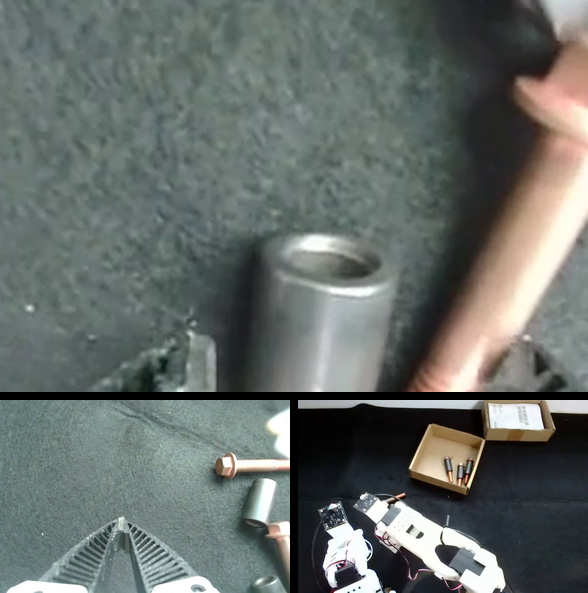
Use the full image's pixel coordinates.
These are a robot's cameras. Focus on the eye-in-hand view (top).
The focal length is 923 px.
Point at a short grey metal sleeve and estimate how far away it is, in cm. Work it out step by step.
Pixel: (317, 372)
Opposite edges: (248, 364), (378, 382)
Size in the image = sqrt((378 - 248)^2 + (382 - 364)^2) = 131 px
Real size: about 1.9 cm
Distance from the camera = focal length * real size / size in the image = 923 * 1.9 / 131 = 13.4 cm
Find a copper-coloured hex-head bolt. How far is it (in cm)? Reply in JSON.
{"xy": [523, 287], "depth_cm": 12.9}
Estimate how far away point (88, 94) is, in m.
0.13
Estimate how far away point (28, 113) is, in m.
0.13
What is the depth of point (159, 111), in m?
0.13
